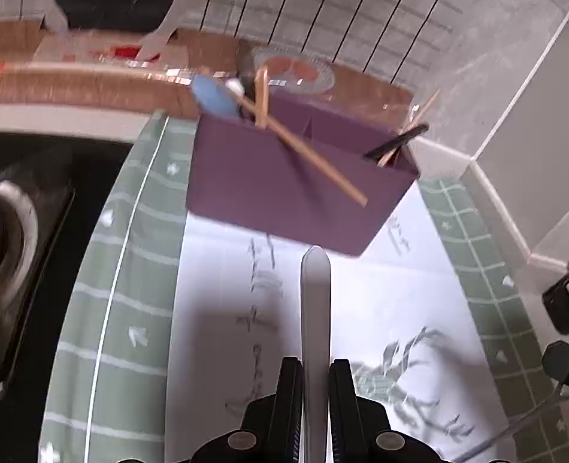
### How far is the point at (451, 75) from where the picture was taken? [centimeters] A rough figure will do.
42 cm

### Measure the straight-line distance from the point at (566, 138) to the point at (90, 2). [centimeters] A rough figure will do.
59 cm

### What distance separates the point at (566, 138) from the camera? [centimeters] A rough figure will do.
35 cm

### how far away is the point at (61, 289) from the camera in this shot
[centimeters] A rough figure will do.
24 cm

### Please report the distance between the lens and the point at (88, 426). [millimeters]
177 mm

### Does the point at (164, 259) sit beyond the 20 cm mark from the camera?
Yes

